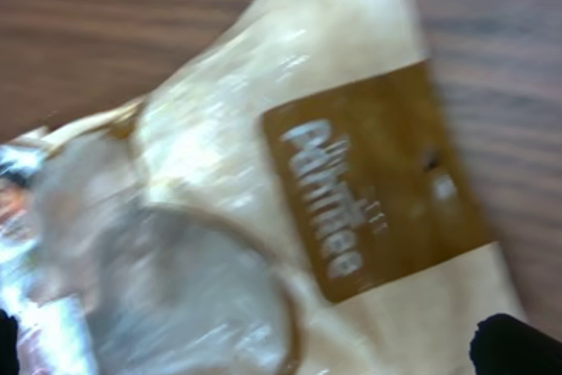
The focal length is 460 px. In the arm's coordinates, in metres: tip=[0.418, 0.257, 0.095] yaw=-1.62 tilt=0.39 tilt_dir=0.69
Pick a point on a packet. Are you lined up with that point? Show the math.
Packet: at (233, 239)
Spot straight below the gripper: (310, 246)
Gap right in the picture ≈ -0.026 m
Gap up in the picture ≈ 0.001 m
Picture right, in the arm's axes = (cos(yaw), sin(yaw)) = (cos(-1.62), sin(-1.62)) = (-0.049, -0.999)
Picture up, in the arm's axes = (-sin(yaw), cos(yaw)) = (0.999, -0.049)
Move = gap right · picture right + gap up · picture up = -0.026 · (-0.049, -0.999) + 0.001 · (0.999, -0.049) = (0.002, 0.026) m
New position = tip + move = (0.418, 0.257) + (0.002, 0.026) = (0.420, 0.283) m
Length of the move = √(0.002² + 0.026²) = 0.026 m
Lined up (within 0.02 m)? 0.026 ≥ 0.02, so no
